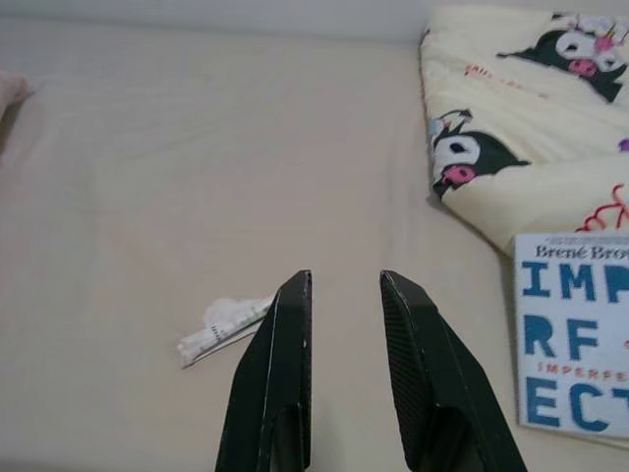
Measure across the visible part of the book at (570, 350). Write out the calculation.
Real size ≈ 19.8 cm
Edges: (570, 233), (570, 434)
Apparent size = 434 − 233 = 201 px
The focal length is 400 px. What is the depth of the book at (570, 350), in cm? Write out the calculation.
Distance = focal length × real size / apparent size = 400 × 19.8 / 201 = 39.4 cm
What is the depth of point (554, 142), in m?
0.562
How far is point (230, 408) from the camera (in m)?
0.067
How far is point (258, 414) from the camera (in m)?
0.066
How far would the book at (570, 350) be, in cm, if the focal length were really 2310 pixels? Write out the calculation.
Distance = focal length × real size / apparent size = 2310 × 19.8 / 201 = 227.6 cm
